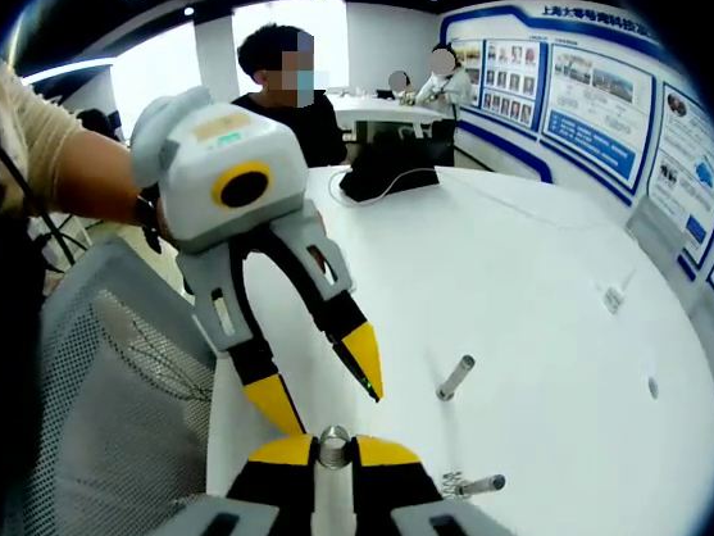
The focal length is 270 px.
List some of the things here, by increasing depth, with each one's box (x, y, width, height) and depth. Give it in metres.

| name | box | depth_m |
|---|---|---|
| silver metal cylinder | [455, 474, 51, 24] | 0.120 |
| silver metal cylinder | [436, 355, 40, 46] | 0.211 |
| black bag | [340, 132, 112, 71] | 0.441 |

